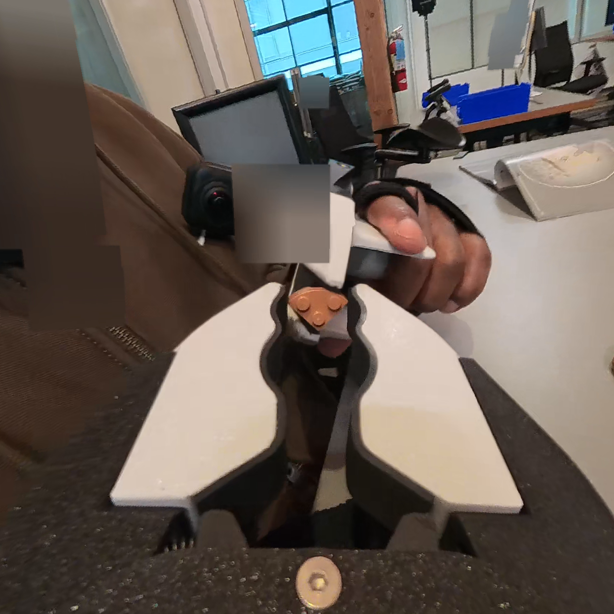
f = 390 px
(1) How much distance separates the camera from pixel [85, 420]?
Solution: roughly 168 mm
(2) In this image, which is closer: pixel [477, 212] or pixel [360, 169]?
Solution: pixel [477, 212]
(3) From the camera, how far is pixel [378, 399]?
Solution: roughly 82 mm
(4) From where this photo was taken, how far away is pixel [442, 554]?
Solution: roughly 52 mm
(5) Is pixel [106, 400] less than 100 mm from the camera? Reply YES or NO.
Solution: NO
(6) Camera distance of pixel [278, 104]?
Solution: roughly 849 mm
